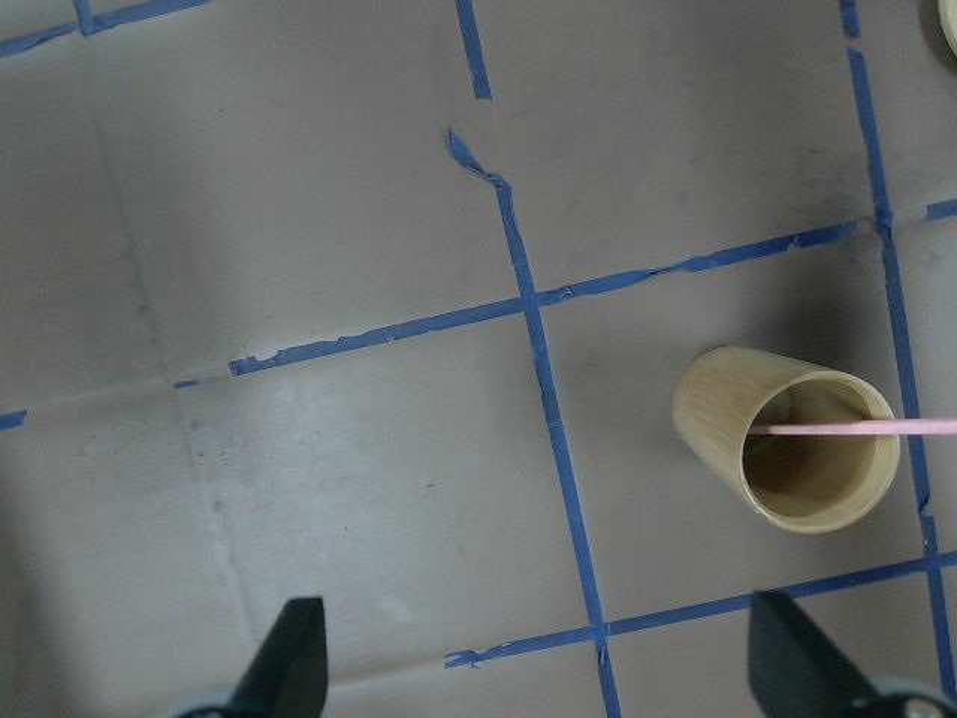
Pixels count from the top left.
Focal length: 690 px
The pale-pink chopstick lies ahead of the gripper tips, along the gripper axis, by 181 millimetres.
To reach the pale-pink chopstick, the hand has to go right.
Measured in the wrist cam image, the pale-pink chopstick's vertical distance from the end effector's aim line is 8 millimetres up.
